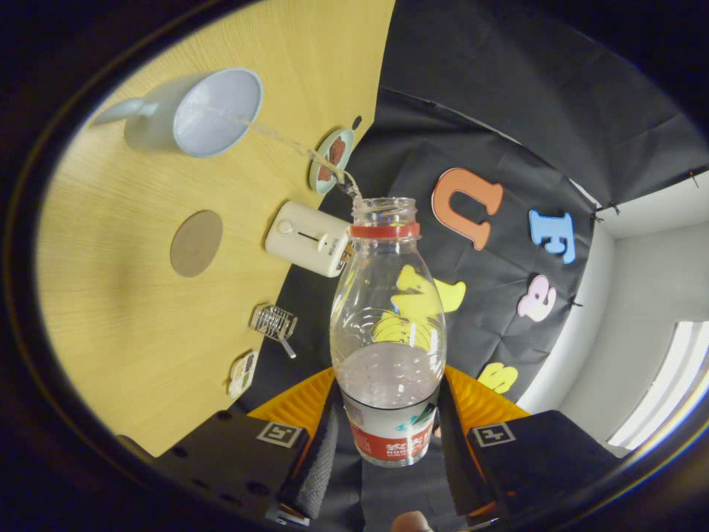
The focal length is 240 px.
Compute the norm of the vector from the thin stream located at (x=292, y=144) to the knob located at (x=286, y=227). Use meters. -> 0.186 metres.
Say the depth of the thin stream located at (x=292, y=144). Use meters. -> 0.396 metres.
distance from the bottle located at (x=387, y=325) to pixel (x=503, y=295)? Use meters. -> 1.037 metres.
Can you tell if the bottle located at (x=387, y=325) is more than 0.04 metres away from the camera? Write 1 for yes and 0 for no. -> 1
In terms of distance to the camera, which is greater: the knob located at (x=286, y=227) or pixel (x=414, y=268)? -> The knob located at (x=286, y=227).
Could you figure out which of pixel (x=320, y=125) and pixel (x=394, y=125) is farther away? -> Pixel (x=394, y=125).
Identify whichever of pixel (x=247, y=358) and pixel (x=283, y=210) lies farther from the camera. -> Pixel (x=247, y=358).
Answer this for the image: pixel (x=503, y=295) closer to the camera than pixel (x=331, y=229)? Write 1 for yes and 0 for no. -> 0
